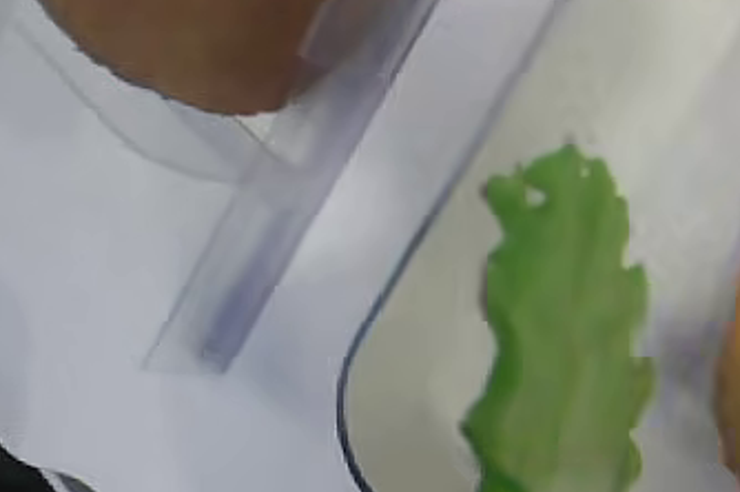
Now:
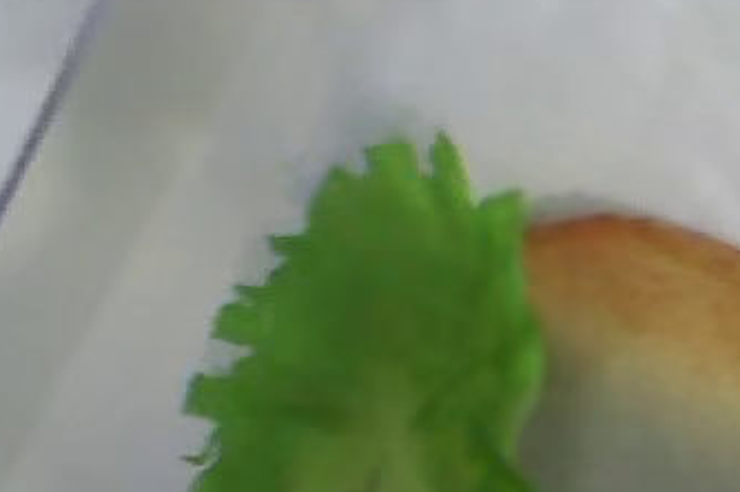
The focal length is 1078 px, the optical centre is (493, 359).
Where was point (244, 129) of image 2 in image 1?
[671, 50]
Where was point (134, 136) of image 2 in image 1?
[592, 52]
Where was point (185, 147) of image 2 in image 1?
[624, 64]
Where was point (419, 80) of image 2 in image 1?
out of view
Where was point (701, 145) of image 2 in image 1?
out of view
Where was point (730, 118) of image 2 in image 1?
out of view
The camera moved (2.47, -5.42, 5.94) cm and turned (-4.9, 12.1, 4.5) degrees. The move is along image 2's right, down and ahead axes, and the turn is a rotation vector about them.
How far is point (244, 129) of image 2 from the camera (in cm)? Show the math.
In image 1: (671, 50)
Lens distortion: small
With the camera's turn undone = (671, 50) rotated by (4.9, -12.1, -4.5) degrees = (415, -53)
Disparity in y = -53 − 129 = -182 px
Pixels from centre = -53 − 359 = -412 px
Depth = (focal length × move down − pixels from centre × move ahead) ÷ disparity = (1078 × (-5.42) − (-412) × 5.94) ÷ (-182) = (-5842.76 − (-2447.28)) ÷ (-182) = -3395.48 ÷ (-182) = 18.7 cm
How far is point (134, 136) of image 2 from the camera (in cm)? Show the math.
In image 1: (592, 52)
Lens distortion: small
With the camera's turn undone = (592, 52) rotated by (4.9, -12.1, -4.5) degrees = (334, -51)
Disparity in x = 334 − 134 = 200 px
Pixels from centre = 334 − 493 = -159 px
Depth = (focal length × move right − pixels from centre × move ahead) ÷ disparity = (1078 × 2.47 − (-159) × 5.94) ÷ 200 = (2662.66 − (-944.46)) ÷ 200 = 3607.12 ÷ 200 = 18.0 cm
